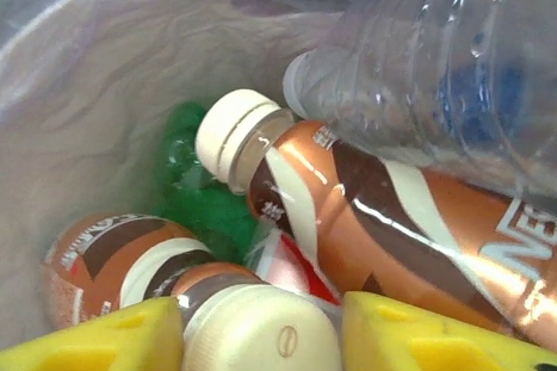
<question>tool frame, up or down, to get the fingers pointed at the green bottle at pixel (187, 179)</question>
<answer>Down.</answer>
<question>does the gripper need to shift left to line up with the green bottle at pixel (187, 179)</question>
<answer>Yes.</answer>
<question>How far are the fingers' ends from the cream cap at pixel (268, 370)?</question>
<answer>Approx. 1.4 centimeters.</answer>
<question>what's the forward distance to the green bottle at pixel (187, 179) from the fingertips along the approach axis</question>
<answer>Approx. 11.3 centimeters.</answer>
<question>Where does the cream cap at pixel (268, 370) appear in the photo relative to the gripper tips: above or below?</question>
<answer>Below.</answer>
